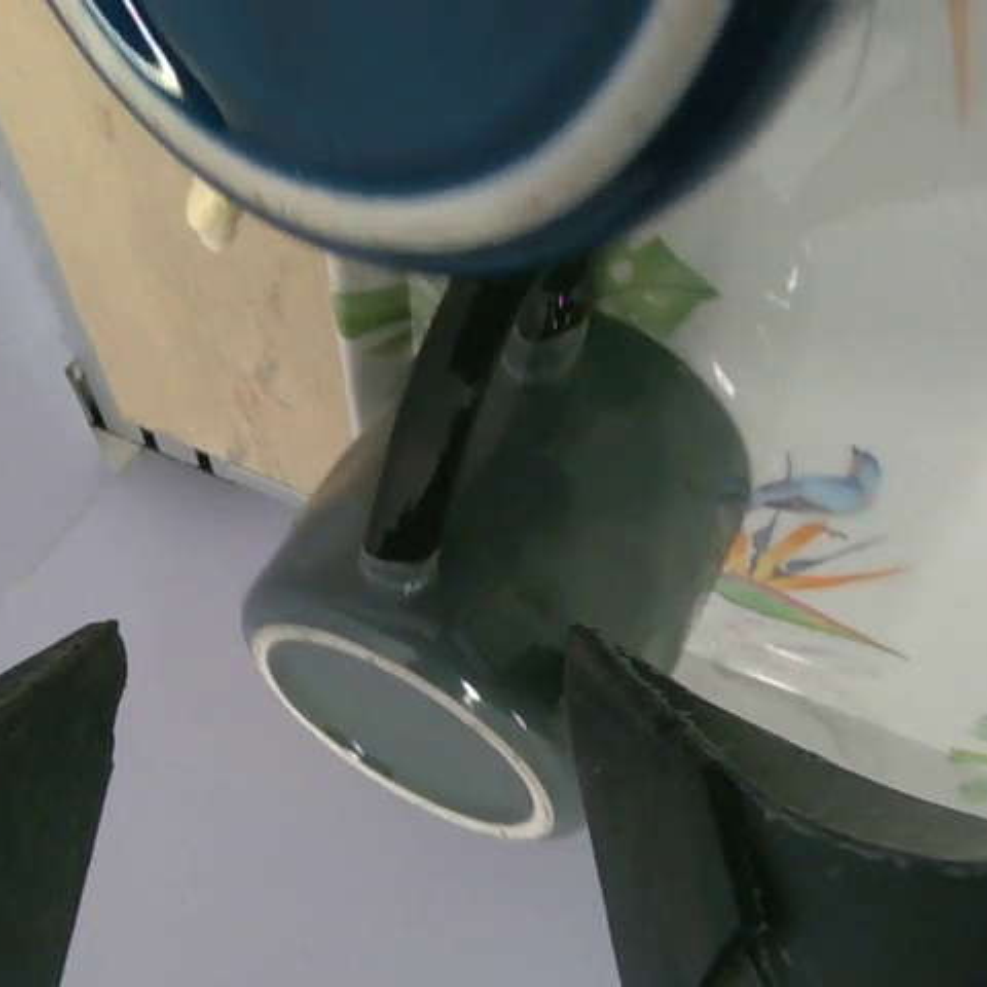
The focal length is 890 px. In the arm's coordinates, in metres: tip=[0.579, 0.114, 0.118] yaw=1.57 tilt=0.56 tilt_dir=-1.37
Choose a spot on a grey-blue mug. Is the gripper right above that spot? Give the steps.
Grey-blue mug: pixel (537, 556)
Where the gripper would land: (367, 613)
Gap right in the image ≈ 0.020 m
Gap up in the image ≈ 0.001 m
Image right, in the arm's axes = (cos(yaw), sin(yaw)) = (cos(1.57), sin(1.57)) = (0.001, 1.000)
Image up, in the arm's axes = (-sin(yaw), cos(yaw)) = (-1.000, 0.001)
Move = gap right × image right + gap up × image up = 0.020 × (0.001, 1.000) + 0.001 × (-1.000, 0.001) = (-0.001, 0.020) m
Goal = tip + move = (0.579, 0.114) + (-0.001, 0.020) = (0.578, 0.134) m
Length of the move = √((-0.001)² + 0.020²) = 0.02002 m
Lined up (within 0.02 m)? 0.02002 ≥ 0.02, so no
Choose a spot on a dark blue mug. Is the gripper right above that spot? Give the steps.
Dark blue mug: pixel (432, 105)
Where the gripper would land: (367, 613)
Gap right in the image ≈ 0.007 m
Gap up in the image ≈ 0.094 m
Image right, in the arm's axes = (cos(yaw), sin(yaw)) = (cos(1.57), sin(1.57)) = (0.001, 1.000)
Image up, in the arm's axes = (-sin(yaw), cos(yaw)) = (-1.000, 0.001)
Move = gap right × image right + gap up × image up = 0.007 × (0.001, 1.000) + 0.094 × (-1.000, 0.001) = (-0.094, 0.007) m
Goal = tip + move = (0.579, 0.114) + (-0.094, 0.007) = (0.485, 0.121) m
Length of the move = √((-0.094)² + 0.007²) = 0.094 m
Lined up (within 0.02 m)? 0.094 ≥ 0.02, so no
